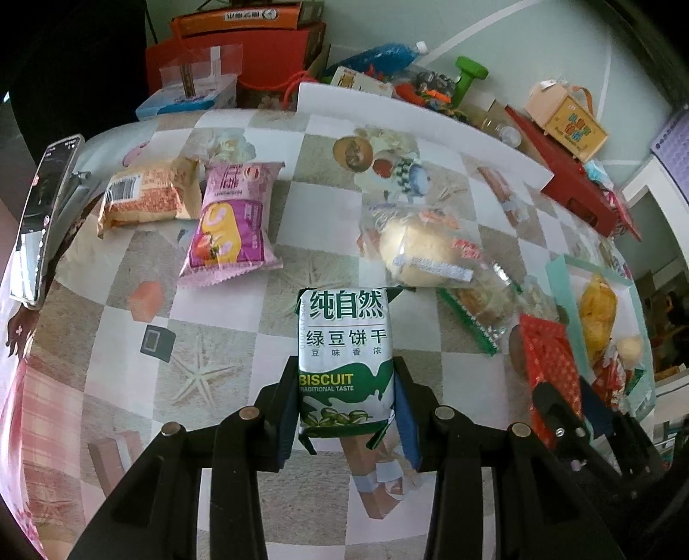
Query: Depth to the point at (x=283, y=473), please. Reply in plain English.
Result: About 12.3 cm.
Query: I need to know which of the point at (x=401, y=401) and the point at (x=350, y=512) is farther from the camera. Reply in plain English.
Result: It would be the point at (x=350, y=512).
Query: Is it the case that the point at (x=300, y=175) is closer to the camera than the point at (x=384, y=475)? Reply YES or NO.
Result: NO
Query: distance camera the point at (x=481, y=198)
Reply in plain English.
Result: Close to 25.0 cm.
